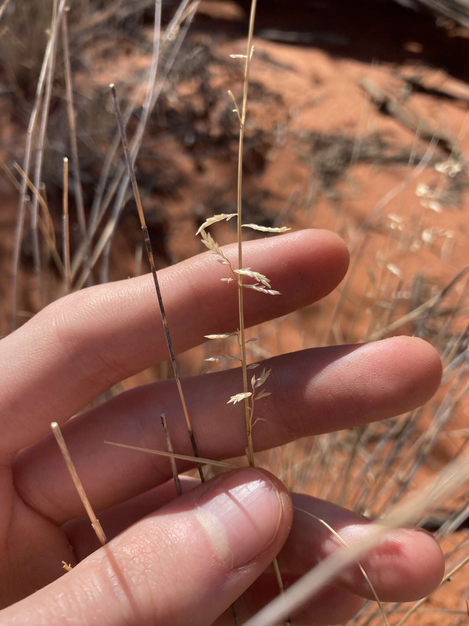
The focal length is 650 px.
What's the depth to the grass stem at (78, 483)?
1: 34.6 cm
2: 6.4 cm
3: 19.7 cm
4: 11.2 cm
4

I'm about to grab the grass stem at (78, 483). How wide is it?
0.1 cm

